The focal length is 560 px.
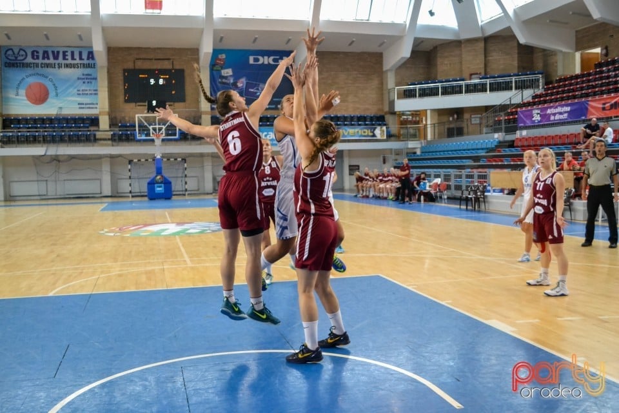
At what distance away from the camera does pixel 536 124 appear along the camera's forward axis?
23250 mm

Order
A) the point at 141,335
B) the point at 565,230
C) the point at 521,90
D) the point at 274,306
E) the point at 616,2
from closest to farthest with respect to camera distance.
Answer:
1. the point at 141,335
2. the point at 274,306
3. the point at 565,230
4. the point at 616,2
5. the point at 521,90

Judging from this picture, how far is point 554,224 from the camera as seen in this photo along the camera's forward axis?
6.29 meters

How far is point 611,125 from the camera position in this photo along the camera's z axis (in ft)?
64.1

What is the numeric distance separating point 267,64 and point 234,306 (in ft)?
95.1

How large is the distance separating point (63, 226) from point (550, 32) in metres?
24.4

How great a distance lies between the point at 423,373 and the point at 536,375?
2.50 feet

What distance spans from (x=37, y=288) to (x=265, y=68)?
2701 centimetres

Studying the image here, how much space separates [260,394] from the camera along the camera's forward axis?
3.56m

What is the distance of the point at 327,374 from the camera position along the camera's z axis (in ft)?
12.9

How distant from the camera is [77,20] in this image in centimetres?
2708

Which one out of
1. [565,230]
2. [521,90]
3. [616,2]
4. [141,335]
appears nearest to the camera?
[141,335]

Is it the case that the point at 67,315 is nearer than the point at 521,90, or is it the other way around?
the point at 67,315

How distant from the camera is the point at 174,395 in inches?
140

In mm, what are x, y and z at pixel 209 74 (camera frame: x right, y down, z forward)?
(-5580, -7386, 31359)

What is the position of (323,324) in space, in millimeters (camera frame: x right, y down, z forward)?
(128, 1090, 5188)

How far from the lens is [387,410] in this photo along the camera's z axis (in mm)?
3309

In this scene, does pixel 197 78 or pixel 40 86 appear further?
pixel 40 86

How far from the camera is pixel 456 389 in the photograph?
3.61m

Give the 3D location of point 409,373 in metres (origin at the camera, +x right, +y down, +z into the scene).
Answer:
(0.70, 1.16, 3.88)

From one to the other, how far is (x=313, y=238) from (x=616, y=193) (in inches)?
321

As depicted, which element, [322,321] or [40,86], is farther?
[40,86]

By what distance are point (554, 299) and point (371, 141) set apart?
27.5m
